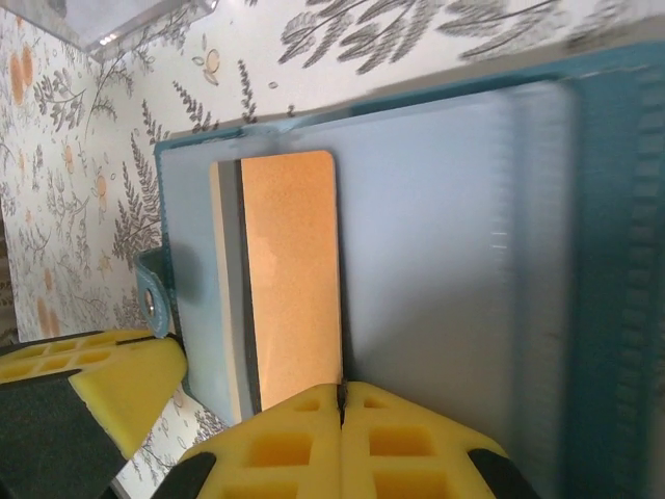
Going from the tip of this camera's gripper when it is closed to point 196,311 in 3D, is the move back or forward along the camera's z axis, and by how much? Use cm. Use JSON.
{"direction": "forward", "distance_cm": 5.0}

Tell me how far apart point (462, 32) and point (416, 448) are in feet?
0.253

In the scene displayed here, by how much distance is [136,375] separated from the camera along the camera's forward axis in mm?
142

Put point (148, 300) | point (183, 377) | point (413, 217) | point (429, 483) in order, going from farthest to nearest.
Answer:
point (183, 377), point (148, 300), point (413, 217), point (429, 483)

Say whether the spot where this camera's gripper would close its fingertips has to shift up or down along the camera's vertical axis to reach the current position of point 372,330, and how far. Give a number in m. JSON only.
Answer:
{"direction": "up", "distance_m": 0.017}

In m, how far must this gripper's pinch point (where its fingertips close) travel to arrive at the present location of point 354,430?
0.025

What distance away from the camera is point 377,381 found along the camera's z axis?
93 millimetres

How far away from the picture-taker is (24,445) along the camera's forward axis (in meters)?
0.122

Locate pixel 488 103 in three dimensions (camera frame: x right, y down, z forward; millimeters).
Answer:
(26, -25, 69)

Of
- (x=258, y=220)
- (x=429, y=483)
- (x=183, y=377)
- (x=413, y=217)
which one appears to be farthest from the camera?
(x=183, y=377)

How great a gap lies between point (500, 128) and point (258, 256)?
0.215ft

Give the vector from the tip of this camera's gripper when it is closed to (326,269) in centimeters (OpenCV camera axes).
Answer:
(-0.3, -3.1, 0.1)

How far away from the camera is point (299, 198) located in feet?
0.311

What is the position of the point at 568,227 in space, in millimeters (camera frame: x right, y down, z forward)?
(37, -4, 64)

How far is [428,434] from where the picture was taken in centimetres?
6.9

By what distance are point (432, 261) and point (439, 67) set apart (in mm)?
39

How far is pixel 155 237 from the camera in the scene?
7.10 inches

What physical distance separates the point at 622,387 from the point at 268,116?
0.104 metres

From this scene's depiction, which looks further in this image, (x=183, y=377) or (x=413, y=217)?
(x=183, y=377)

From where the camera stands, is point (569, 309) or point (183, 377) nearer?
point (569, 309)

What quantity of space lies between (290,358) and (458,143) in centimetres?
6.6

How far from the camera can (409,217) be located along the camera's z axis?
81 mm

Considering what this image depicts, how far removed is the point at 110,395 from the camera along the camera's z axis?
0.133 meters

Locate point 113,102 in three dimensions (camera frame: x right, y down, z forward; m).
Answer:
(-0.107, -0.071, 0.194)

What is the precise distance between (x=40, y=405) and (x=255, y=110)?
0.112 meters

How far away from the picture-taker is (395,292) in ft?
0.281

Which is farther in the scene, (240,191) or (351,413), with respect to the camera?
(240,191)
